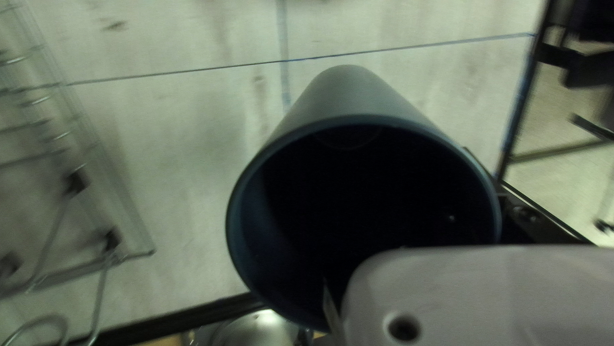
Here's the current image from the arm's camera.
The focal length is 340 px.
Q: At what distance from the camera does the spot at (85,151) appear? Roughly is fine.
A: approximately 0.30 meters
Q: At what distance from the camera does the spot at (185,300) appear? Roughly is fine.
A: approximately 0.43 meters
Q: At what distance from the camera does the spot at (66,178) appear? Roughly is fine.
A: approximately 0.31 meters
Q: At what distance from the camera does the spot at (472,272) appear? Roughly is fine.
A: approximately 0.08 meters
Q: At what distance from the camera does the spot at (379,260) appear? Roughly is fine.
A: approximately 0.08 meters
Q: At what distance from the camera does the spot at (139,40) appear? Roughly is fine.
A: approximately 0.27 meters
